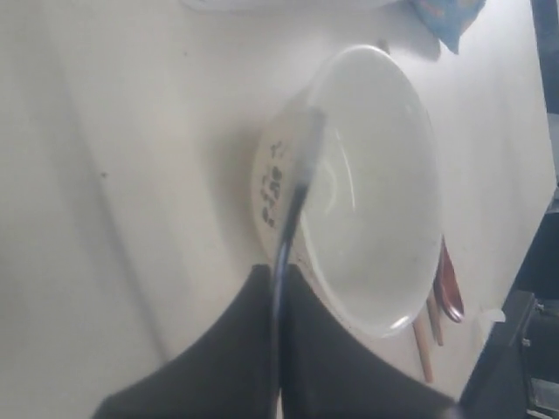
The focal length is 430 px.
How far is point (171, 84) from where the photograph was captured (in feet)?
0.608

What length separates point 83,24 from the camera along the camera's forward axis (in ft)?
0.521

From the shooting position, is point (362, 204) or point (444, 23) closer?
point (362, 204)

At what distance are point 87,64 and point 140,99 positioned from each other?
23 millimetres

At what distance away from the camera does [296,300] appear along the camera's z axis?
0.093 metres

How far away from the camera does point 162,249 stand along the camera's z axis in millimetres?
176

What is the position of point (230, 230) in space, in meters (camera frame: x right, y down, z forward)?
(-0.023, 0.019, 0.203)

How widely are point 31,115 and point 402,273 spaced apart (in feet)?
0.604

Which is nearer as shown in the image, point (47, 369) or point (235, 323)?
point (235, 323)

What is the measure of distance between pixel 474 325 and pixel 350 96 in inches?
12.54

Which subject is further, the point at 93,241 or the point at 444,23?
the point at 444,23

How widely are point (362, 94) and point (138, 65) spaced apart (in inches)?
4.22

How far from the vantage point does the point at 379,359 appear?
71 millimetres

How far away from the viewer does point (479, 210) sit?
45.9 centimetres

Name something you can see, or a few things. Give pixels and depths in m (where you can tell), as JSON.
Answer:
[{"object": "fork handle", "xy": [293, 209]}, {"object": "bowl", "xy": [376, 201], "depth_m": 0.249}]

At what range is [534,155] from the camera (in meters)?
0.655

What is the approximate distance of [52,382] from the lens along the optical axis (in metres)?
0.143

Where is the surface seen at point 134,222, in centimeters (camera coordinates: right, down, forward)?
(-5.6, 1.2, 16.8)
